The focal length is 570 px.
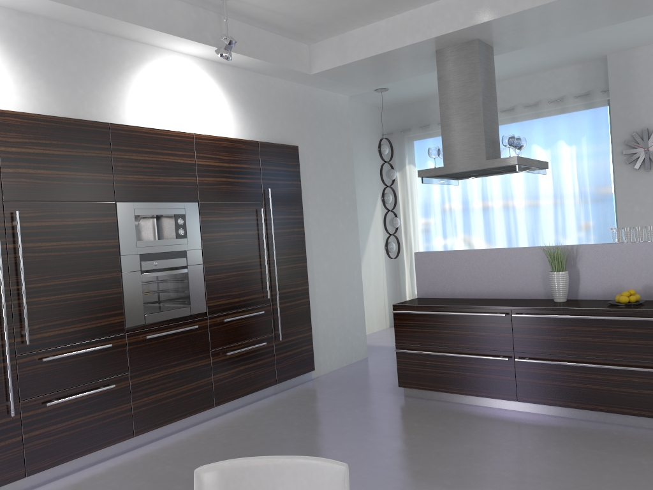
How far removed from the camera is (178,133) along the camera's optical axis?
478 centimetres

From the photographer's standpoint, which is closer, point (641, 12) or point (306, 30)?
point (641, 12)

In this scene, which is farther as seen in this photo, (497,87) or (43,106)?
(497,87)

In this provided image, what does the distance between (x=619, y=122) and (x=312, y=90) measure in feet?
12.5

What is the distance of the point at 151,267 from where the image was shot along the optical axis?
14.8 feet

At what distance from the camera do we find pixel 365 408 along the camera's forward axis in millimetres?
4944

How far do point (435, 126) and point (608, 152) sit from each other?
96.2 inches

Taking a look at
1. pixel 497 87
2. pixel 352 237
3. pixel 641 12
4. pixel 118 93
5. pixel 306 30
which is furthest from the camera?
pixel 497 87

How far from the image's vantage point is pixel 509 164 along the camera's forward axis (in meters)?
4.99

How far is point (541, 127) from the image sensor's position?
7571mm

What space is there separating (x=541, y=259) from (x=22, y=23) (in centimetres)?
434

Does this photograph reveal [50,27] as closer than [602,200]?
Yes

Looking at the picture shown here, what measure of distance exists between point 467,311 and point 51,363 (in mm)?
3186

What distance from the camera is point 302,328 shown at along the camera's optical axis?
5919mm

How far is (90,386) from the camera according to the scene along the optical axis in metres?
4.06

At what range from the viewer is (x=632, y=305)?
13.5ft

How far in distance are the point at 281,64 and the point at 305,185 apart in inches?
51.7

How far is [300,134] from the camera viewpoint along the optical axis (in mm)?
6132

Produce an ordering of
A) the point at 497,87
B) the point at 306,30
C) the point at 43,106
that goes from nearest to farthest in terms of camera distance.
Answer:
the point at 43,106, the point at 306,30, the point at 497,87

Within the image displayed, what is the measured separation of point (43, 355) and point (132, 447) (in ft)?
3.51

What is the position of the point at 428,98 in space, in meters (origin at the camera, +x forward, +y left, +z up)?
(8.64, -1.55, 2.24)

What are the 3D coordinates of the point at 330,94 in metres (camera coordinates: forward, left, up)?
(6.61, -0.05, 1.75)

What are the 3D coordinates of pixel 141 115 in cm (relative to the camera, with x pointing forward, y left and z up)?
(458, 149, 105)
